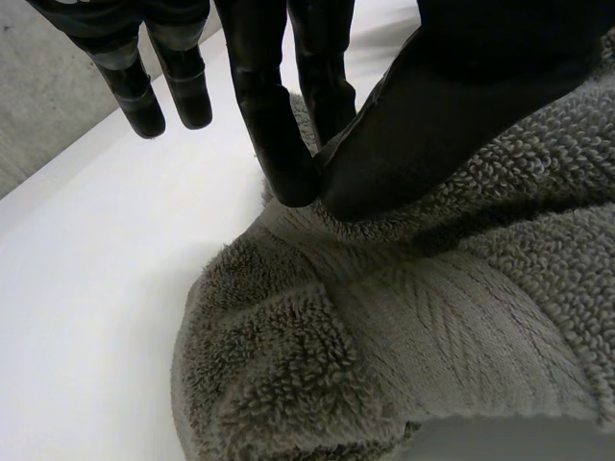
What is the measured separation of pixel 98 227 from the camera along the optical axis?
34.7 cm

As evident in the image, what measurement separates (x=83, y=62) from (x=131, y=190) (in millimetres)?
400

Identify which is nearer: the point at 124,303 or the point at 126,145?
the point at 124,303

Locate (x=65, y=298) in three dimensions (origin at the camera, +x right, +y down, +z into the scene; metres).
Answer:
(-0.182, 0.048, 0.281)

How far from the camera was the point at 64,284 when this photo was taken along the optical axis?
295 mm

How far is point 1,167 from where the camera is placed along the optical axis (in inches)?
21.31

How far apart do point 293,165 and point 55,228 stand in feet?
1.215

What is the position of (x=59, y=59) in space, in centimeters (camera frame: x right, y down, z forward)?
(-39.8, -27.9, 59.6)

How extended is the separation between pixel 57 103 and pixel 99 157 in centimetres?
19.3

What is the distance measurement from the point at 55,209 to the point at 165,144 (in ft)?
0.470

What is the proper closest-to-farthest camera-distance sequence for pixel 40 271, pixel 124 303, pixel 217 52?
1. pixel 124 303
2. pixel 40 271
3. pixel 217 52

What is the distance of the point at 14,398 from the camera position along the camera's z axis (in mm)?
224

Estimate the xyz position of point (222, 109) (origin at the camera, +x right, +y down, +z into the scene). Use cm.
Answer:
(-10.4, -15.0, 45.3)

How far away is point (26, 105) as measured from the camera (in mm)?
563

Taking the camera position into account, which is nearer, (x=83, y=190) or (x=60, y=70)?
(x=83, y=190)

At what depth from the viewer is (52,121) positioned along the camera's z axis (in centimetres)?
59.3

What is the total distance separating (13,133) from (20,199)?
123 millimetres

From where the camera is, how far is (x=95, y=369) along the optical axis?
215 millimetres

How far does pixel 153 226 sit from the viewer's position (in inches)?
12.14

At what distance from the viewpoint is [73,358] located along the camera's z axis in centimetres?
22.9

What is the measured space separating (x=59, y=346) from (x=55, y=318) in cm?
3.3

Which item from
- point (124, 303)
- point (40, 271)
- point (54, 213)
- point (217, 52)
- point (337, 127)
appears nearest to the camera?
point (337, 127)

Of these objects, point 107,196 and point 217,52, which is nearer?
point 107,196
